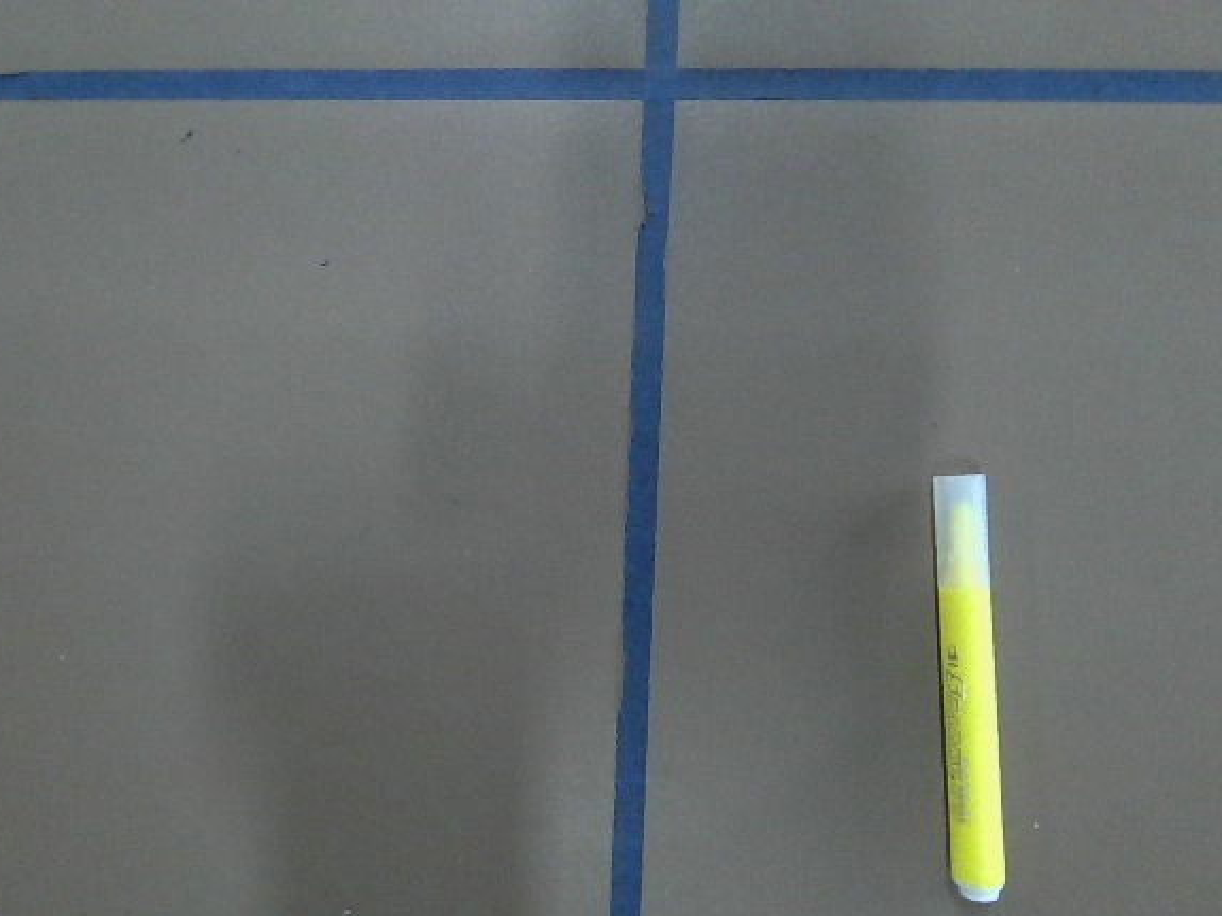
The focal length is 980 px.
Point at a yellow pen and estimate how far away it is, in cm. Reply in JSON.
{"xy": [959, 494], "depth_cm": 31.0}
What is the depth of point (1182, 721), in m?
0.311
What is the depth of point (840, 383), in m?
0.319
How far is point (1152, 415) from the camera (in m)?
0.311
